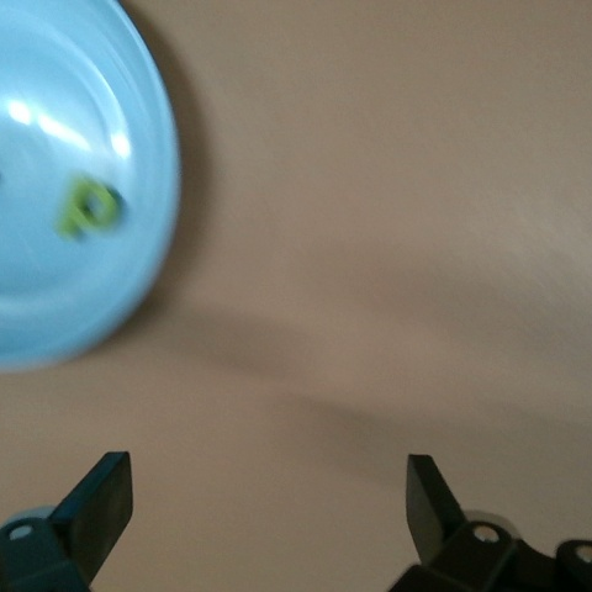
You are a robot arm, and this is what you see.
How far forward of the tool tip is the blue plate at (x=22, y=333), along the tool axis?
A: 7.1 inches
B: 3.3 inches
B
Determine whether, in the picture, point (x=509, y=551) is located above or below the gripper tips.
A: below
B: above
A
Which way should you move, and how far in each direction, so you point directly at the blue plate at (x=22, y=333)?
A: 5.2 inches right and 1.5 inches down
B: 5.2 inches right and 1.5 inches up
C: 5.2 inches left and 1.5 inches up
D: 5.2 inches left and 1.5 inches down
C
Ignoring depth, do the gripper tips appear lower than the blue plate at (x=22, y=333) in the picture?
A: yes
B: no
A
